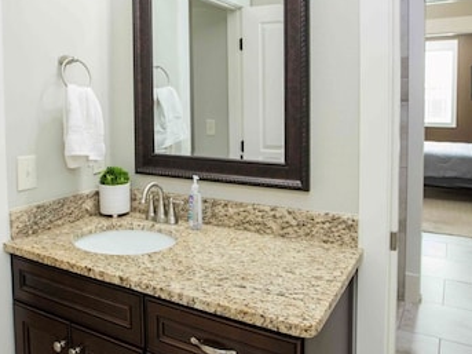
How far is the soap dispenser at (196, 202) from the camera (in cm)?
162.6
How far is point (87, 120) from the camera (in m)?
1.667
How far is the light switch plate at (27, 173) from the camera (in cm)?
156.8
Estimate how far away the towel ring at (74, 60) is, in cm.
168.9
